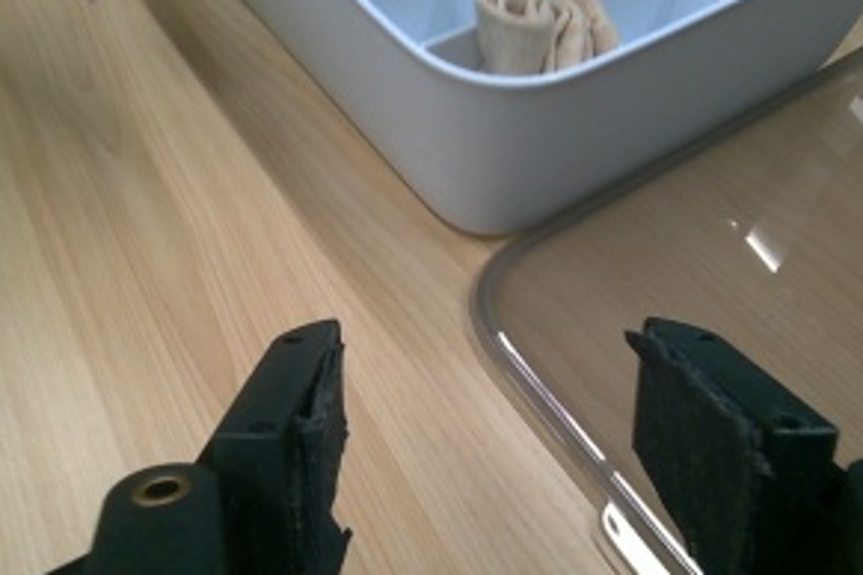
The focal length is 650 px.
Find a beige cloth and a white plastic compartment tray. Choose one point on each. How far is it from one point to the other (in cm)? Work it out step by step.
Beige cloth: at (547, 34), depth ≈ 25.2 cm
White plastic compartment tray: at (502, 146), depth ≈ 20.8 cm
Difference in the image plane ≈ 6.1 cm
Depth difference = 25.2 - 20.8 = 4.4 cm
Distance = √(difference in the image plane² + depth difference²) = √(6.1² + 4.4²) = 7.5 cm
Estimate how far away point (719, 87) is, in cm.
24.8
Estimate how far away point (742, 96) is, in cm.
26.9
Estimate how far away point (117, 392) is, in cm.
22.3
